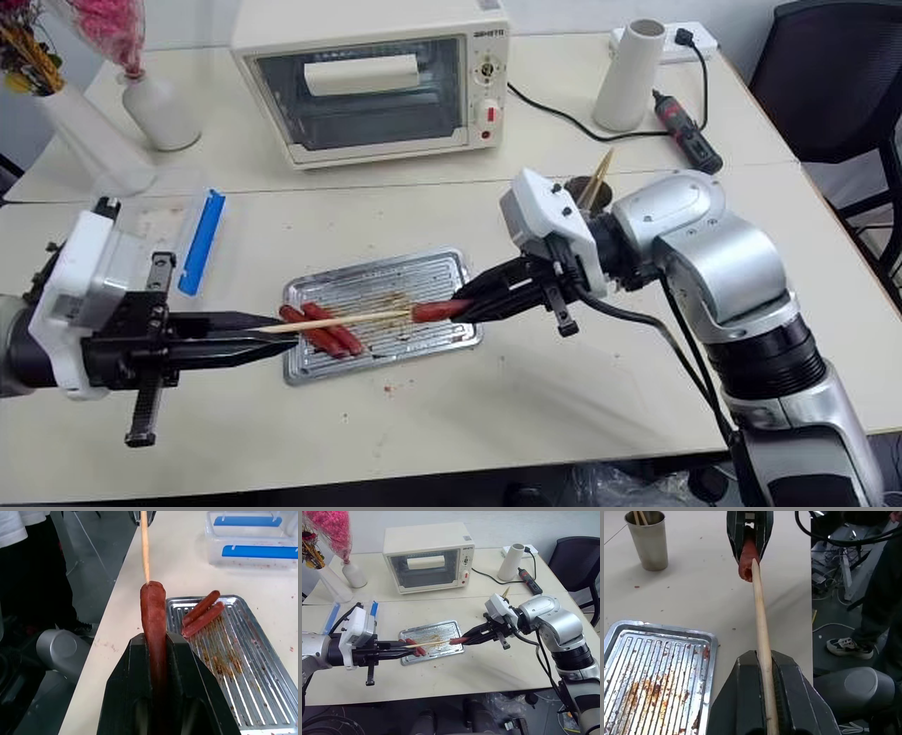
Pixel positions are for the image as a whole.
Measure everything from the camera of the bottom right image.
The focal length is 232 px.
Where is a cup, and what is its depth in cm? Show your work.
Position in the image: (647, 537)
Edges: (633, 541), (666, 538)
Span in the image = sqrt((666 - 633)^2 + (541 - 538)^2) = 33 px
True span: about 5.0 cm
Distance = focal length * true span / span in the image = 232 * 5.0 / 33 = 35.2 cm
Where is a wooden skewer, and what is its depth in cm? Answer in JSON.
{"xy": [760, 628], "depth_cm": 10.0}
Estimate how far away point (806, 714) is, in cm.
6.1
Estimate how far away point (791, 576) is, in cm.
43.8
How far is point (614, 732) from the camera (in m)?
0.235
